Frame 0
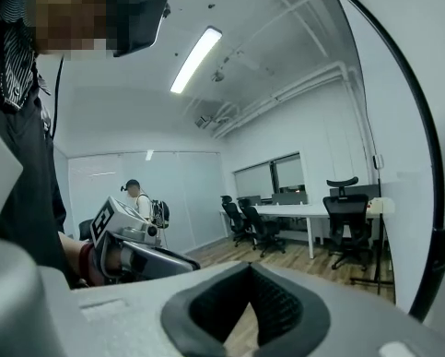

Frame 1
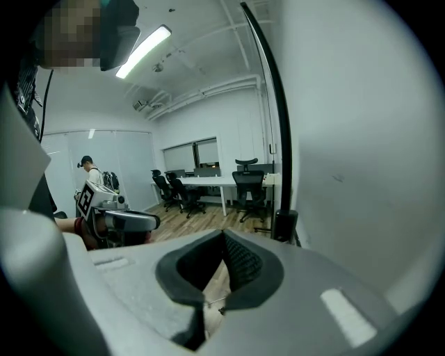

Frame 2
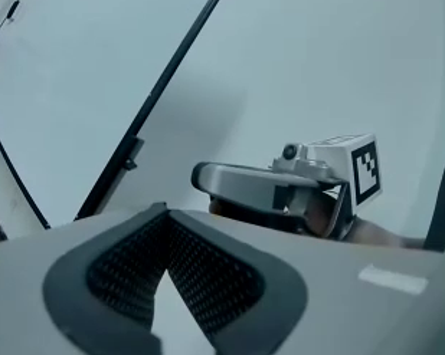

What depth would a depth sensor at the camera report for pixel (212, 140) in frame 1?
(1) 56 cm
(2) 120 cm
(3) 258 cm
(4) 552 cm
3
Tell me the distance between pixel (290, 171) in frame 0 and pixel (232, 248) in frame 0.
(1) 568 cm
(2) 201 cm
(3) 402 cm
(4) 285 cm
2
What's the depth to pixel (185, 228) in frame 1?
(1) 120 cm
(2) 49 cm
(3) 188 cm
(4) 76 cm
3
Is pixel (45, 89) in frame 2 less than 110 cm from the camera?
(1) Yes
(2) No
1
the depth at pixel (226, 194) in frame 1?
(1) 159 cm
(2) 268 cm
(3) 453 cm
2
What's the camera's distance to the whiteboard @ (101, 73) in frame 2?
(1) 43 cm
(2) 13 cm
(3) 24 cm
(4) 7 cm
1
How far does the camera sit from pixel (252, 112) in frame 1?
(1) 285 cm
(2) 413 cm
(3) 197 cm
3
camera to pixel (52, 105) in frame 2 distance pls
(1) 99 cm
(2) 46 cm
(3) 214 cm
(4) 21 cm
2
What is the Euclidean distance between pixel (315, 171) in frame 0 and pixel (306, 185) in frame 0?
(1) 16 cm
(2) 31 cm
2
